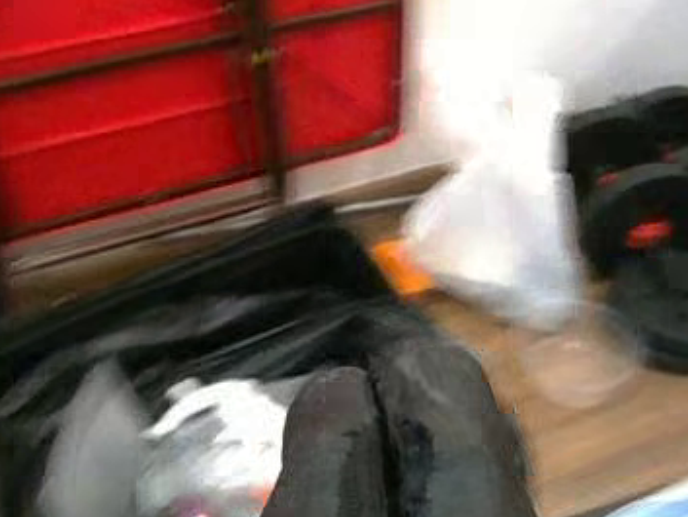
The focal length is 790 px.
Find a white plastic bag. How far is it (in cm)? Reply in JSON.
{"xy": [492, 229], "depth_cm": 116.7}
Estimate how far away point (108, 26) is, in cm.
95.7
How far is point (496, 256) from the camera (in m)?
1.171
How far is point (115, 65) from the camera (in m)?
0.985
